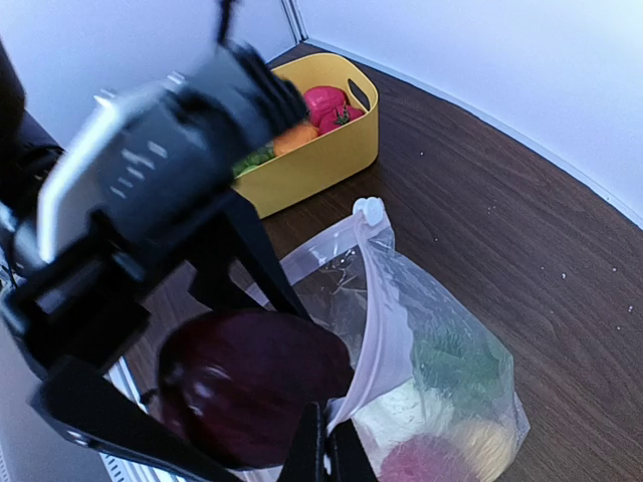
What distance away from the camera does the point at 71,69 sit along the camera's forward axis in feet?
1.65

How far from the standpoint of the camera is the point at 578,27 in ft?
0.95

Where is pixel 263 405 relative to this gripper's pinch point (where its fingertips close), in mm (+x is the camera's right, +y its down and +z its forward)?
(-24, 3, 16)

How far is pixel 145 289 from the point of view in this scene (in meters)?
0.12

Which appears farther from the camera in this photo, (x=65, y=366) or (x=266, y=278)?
(x=266, y=278)

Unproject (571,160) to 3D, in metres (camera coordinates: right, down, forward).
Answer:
(0.390, -0.126, 0.436)

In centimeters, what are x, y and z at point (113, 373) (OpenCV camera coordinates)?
(-33.7, 21.2, 43.7)

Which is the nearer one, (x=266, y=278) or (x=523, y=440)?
(x=266, y=278)

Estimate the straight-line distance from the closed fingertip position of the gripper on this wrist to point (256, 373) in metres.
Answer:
0.03

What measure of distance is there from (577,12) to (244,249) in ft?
1.53

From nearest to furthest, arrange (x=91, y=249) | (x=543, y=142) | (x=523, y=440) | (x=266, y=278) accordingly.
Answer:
(x=91, y=249) → (x=266, y=278) → (x=523, y=440) → (x=543, y=142)

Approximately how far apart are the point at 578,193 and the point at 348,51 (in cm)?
57.8

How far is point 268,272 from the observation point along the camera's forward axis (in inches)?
5.96

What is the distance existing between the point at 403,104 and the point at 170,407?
0.59m

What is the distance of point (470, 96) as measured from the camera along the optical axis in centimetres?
53.4

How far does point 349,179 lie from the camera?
51.5 centimetres

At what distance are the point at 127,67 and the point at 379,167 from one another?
0.58 metres

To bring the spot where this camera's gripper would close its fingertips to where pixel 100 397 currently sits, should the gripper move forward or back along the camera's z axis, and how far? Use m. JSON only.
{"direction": "back", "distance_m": 0.017}

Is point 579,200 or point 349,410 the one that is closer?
point 349,410

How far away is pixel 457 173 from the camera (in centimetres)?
47.7

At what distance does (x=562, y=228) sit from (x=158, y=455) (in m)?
0.50

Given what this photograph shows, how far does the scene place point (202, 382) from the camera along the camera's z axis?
106 mm

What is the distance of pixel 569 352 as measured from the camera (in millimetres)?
319

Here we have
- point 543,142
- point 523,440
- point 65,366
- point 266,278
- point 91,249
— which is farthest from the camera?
point 543,142

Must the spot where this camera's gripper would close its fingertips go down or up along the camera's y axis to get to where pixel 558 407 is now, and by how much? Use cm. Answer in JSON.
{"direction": "down", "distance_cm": 13.7}

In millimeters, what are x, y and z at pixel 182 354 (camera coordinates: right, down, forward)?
(-53, 43, 113)

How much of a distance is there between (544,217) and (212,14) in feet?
2.57
